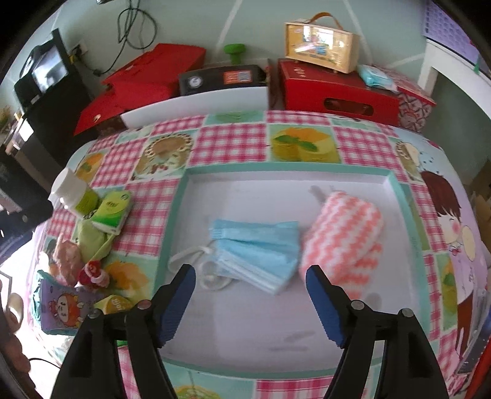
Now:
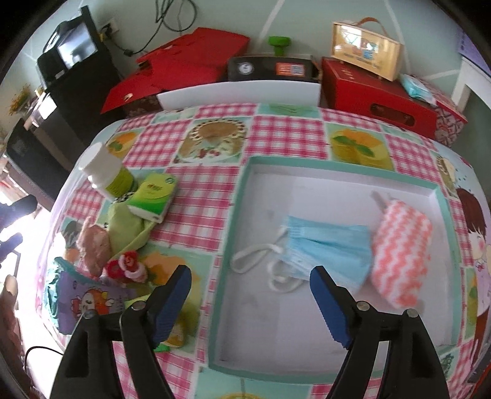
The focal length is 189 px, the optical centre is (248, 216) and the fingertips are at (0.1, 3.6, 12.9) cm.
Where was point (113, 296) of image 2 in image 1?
[83, 300]
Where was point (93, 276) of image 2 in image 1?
[69, 284]
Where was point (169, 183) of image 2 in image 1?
[124, 199]
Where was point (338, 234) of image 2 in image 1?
[260, 232]
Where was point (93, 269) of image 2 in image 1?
[68, 278]
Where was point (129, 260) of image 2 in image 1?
[92, 268]
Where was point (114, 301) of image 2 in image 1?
[84, 304]
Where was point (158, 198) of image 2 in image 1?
[115, 213]
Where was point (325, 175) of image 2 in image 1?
[262, 176]
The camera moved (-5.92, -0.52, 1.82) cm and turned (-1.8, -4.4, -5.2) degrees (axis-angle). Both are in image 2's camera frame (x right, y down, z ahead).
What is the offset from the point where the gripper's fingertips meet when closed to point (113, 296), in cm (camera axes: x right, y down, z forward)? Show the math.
In image 1: (83, 300)
Lens distortion: too large to triangulate
Estimated depth ≈ 15.3 cm
Right of the camera ≈ -14.7 cm
Down from the camera ≈ 8.8 cm
Offset = (right, down, depth) - fingertips = (-14.7, 8.8, 15.3) - (0.1, 3.6, 12.9) = (-14.8, 5.2, 2.4) cm
Between the fingers? no
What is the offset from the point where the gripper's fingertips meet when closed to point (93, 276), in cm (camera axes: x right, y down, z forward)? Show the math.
In image 1: (69, 284)
Lens distortion: too large to triangulate
Estimated depth ≈ 16.8 cm
Right of the camera ≈ -19.4 cm
Down from the camera ≈ 7.4 cm
Offset = (right, down, depth) - fingertips = (-19.4, 7.4, 16.8) - (0.1, 3.6, 12.9) = (-19.5, 3.8, 3.9) cm
Between the fingers? no
